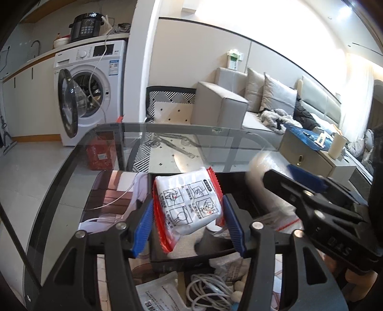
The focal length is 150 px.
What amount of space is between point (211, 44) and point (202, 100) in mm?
684

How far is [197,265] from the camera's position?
5.35 inches

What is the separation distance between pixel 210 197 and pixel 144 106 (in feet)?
4.41

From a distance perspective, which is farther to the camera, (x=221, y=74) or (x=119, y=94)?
(x=221, y=74)

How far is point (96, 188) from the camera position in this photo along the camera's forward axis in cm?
23.8

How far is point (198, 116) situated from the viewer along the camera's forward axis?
1364 mm

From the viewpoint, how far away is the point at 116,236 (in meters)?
0.06

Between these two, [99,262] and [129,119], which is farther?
[129,119]

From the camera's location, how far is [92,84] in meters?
0.78

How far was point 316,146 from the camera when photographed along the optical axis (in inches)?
22.48

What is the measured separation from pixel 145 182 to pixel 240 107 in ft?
2.63

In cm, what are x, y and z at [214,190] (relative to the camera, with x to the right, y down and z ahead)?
(2.0, 2.5, 11.7)

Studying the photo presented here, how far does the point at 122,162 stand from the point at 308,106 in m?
2.38

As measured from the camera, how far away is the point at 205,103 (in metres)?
1.15

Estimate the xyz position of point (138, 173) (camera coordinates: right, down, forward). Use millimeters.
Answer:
(-108, 29, 294)

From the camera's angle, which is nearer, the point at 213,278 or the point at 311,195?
the point at 311,195

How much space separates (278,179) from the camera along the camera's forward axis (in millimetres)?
115
